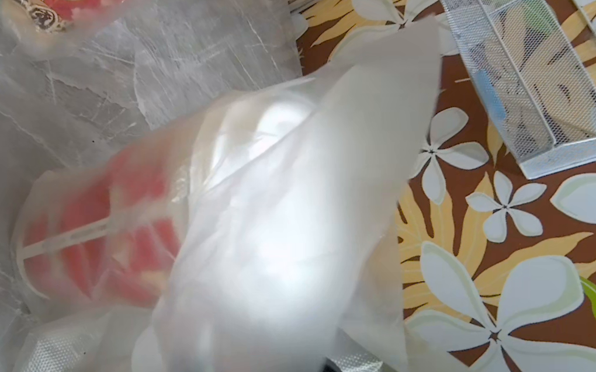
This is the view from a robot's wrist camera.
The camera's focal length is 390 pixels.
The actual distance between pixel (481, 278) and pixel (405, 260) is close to 4.2 in.
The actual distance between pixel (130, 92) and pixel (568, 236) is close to 24.6 in.
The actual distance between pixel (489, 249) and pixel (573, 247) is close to 3.7 in.
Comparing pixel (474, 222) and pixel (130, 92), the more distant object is pixel (474, 222).
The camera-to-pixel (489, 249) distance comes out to 27.8 in.
